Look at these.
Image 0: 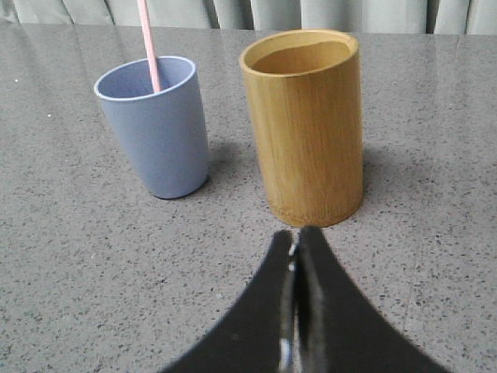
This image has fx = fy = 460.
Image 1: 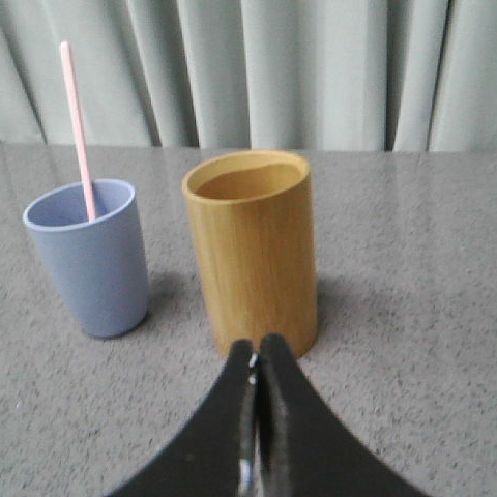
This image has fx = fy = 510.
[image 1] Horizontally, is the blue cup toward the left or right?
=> Left.
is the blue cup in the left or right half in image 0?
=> Left.
